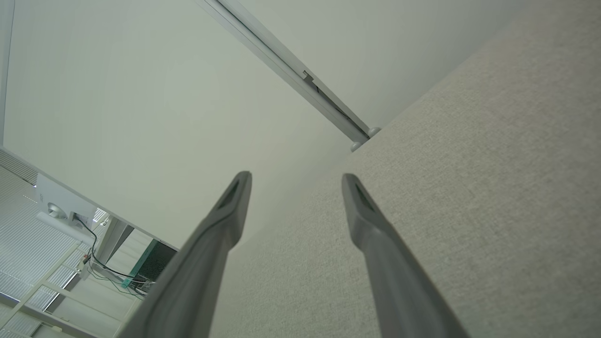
Pick the nearer of point (200, 85) and point (470, 104). -> Point (470, 104), it seems.
Pick the nearer of point (166, 148) and point (207, 94). -> Point (207, 94), it seems.
Pick the nearer of point (487, 85) and point (198, 241). -> Point (198, 241), it seems.
What depth does the camera see point (258, 25) at in cm? -> Roughly 56 centimetres from the viewpoint.
